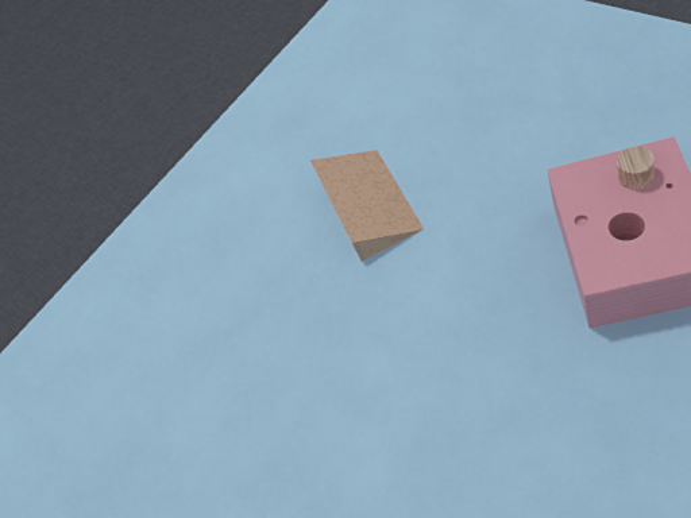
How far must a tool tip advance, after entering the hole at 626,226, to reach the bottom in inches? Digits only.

1

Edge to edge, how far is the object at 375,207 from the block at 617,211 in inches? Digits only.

4

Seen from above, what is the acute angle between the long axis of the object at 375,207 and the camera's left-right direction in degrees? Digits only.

69

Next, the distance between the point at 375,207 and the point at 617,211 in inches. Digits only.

7

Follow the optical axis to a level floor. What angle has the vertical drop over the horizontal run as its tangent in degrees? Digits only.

51

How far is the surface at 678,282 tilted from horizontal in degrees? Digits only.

89

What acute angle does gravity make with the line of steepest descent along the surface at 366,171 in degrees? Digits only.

65

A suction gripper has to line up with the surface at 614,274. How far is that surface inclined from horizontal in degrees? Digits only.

0

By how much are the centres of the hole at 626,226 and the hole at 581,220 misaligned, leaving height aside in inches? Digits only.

1

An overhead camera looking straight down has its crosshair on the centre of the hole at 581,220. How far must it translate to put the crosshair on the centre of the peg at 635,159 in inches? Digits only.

2

